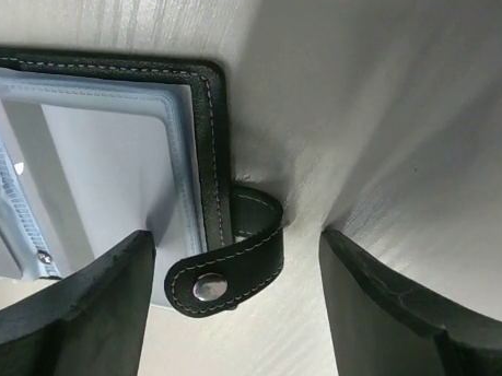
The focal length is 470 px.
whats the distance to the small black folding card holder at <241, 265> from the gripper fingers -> About 20 mm.
